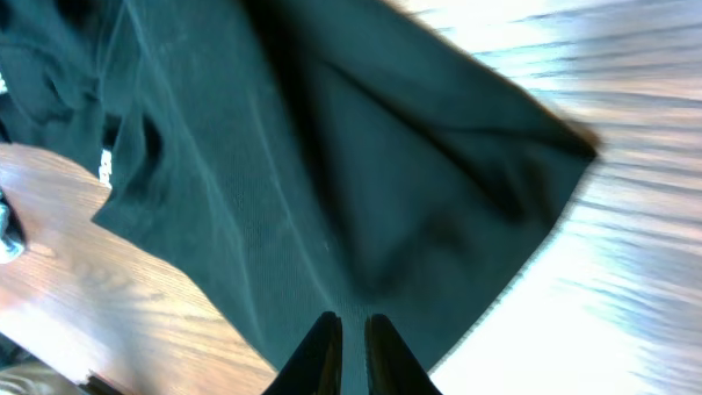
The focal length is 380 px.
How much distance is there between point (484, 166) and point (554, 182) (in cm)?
2.4

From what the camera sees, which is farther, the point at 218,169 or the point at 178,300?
the point at 178,300

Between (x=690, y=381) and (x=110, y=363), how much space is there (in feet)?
1.747

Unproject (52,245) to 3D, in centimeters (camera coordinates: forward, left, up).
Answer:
(39.7, 31.7, -5.1)

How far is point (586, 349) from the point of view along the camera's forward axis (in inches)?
5.83

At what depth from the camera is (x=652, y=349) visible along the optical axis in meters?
0.136

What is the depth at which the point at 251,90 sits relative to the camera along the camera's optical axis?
6.87 inches

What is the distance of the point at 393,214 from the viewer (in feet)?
0.534

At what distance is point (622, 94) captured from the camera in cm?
11.2

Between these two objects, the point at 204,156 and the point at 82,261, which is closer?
the point at 204,156

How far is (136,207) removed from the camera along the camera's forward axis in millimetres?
273

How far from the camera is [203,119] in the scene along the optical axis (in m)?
0.198

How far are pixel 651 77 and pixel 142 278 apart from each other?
0.354 meters

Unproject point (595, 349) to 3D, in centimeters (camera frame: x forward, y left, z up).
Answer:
(14.6, -9.6, -5.9)

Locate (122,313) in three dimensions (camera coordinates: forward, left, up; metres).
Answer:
(0.370, 0.225, -0.114)

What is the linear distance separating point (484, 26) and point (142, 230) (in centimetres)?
26.9

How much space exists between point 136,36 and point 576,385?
275 mm

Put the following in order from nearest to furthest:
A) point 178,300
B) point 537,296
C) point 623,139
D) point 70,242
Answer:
point 623,139 → point 537,296 → point 178,300 → point 70,242

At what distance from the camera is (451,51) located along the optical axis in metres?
0.131

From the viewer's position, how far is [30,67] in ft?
0.915

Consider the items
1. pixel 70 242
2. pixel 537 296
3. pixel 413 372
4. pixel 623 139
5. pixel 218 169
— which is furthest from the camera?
pixel 70 242

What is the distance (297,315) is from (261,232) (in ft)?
0.179

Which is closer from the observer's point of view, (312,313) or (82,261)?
(312,313)
